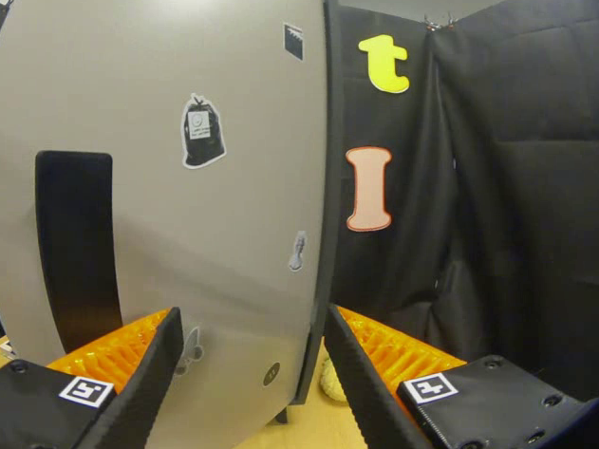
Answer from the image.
1. Say whether pixel x=430, y=340 sits closer to the lens than pixel x=503, y=209 does. (yes/no)
No
2. Is pixel x=421, y=29 more than 50 centimeters from where the picture was taken? (yes/no)
Yes
3. Tell me the distance between pixel x=503, y=209 and pixel x=368, y=99.
53.3 centimeters
4. Tell me the distance from the viewpoint to pixel x=400, y=248.
89.0 centimeters
